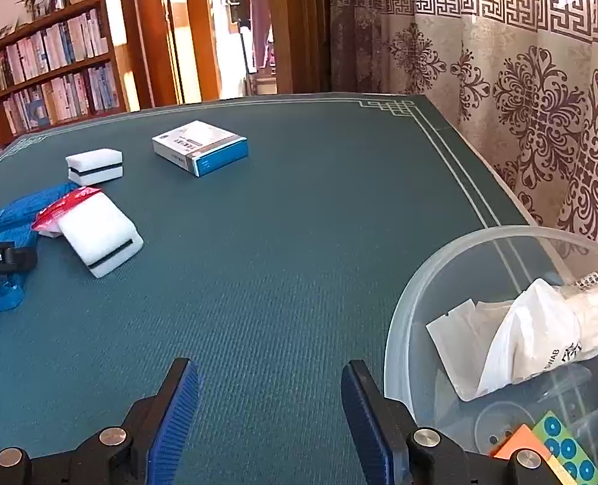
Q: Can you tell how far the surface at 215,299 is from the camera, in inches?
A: 8.3 inches
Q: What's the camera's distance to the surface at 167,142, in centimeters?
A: 36.4 centimeters
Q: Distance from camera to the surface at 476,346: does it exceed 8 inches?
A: no
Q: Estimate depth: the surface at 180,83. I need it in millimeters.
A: 1453 millimeters
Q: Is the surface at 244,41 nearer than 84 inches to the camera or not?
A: no
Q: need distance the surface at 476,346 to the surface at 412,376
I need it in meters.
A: 0.048 meters
